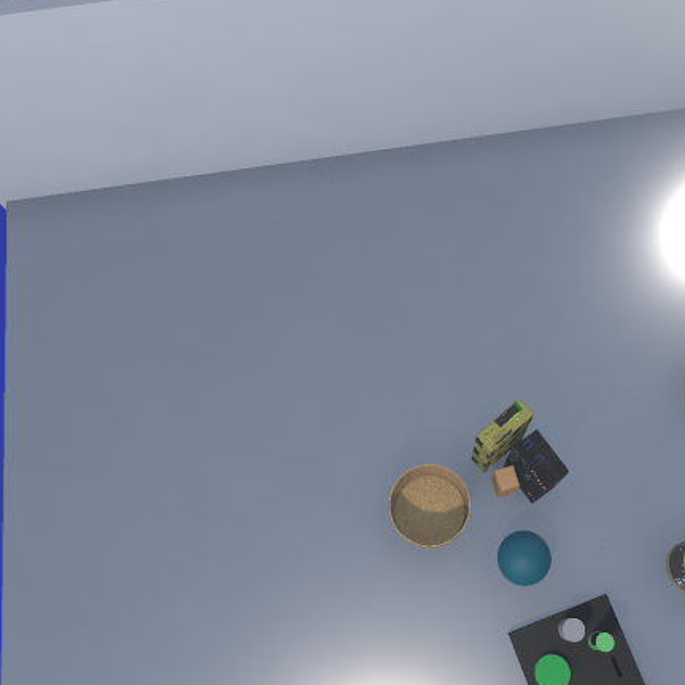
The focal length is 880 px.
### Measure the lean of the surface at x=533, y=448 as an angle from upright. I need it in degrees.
90°

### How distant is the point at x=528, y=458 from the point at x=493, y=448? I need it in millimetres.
40 mm

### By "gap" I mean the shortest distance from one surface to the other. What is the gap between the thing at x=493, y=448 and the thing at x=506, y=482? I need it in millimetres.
10 mm

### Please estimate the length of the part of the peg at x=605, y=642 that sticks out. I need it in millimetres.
48 mm

